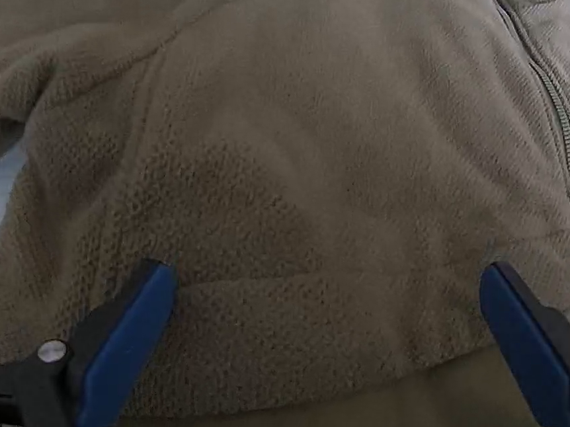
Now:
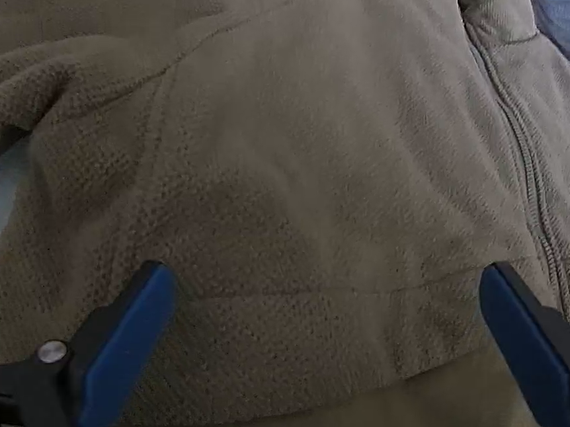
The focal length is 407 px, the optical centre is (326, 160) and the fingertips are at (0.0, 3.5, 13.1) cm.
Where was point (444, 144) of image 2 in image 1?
[470, 110]
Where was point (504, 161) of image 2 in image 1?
[539, 126]
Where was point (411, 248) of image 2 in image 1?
[434, 224]
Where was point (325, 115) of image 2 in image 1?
[333, 86]
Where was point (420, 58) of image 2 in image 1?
[441, 23]
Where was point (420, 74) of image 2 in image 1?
[441, 39]
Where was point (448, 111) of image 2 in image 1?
[473, 75]
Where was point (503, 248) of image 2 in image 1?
[540, 219]
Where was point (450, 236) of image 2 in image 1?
[479, 208]
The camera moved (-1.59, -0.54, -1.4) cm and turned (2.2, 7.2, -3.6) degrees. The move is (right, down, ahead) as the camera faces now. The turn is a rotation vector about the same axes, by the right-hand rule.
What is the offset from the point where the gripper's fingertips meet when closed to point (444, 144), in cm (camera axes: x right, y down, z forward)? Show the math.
In image 1: (470, 110)
Lens distortion: too large to triangulate
Depth by eye ≈ 21.4 cm
Right of the camera ≈ 6.4 cm
Down from the camera ≈ -0.9 cm
Offset = (right, down, depth) − fingertips = (6.4, -0.9, 21.4) − (0.0, 3.5, 13.1) = (6.4, -4.4, 8.3) cm
Would the fingertips close on that exact spot? no
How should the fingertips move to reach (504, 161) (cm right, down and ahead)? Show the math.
In image 1: (539, 126)
Lens distortion: too large to triangulate
Depth by eye ≈ 24.1 cm
Right of the camera ≈ 11.4 cm
Down from the camera ≈ 0.0 cm
Offset = (right, down, depth) − fingertips = (11.4, 0.0, 24.1) − (0.0, 3.5, 13.1) = (11.4, -3.5, 11.0) cm
Would the fingertips close on that exact spot? no
